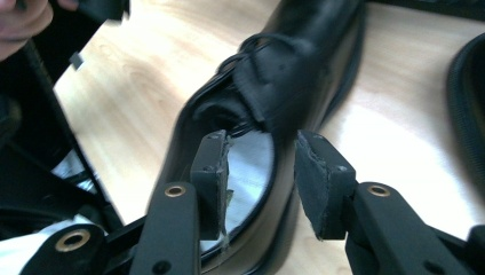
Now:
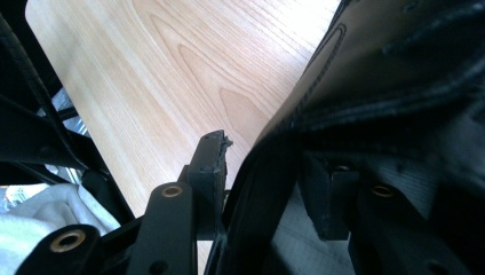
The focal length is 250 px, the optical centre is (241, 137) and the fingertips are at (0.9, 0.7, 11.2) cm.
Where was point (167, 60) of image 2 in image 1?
[152, 110]
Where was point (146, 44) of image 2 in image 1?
[138, 102]
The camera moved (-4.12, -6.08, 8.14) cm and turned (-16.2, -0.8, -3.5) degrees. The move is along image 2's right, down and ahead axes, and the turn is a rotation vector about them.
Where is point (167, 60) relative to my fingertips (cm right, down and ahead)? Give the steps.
Same point in image 1: (152, 110)
Lens distortion: small
Corrected for the turn = (152, 110) rotated by (16.2, 0.8, 3.5) degrees = (153, 29)
Disparity in y = 29 − 60 = -31 px
Pixels from centre = 29 − 137 = -108 px
Depth = (focal length × move down − pixels from centre × move ahead) ÷ disparity = (250 × (-6.08) − (-108) × 8.14) ÷ (-31) = (-1520 − (-879.12)) ÷ (-31) = -640.88 ÷ (-31) = 20.7 cm
Right of the camera = (x − centre x) × depth ÷ focal length = (167 − 241) × 20.7 ÷ 250 = -6.1 cm
Down from the camera = (y − centre y) × depth ÷ focal length = (60 − 137) × 20.7 ÷ 250 = -6.4 cm
From the fingertips = (right, down, depth) − fingertips = (-6.1, -6.4, 20.7) − (0.9, 0.7, 11.2) = (-7.0, -7.1, 9.5) cm
Between the fingers? no
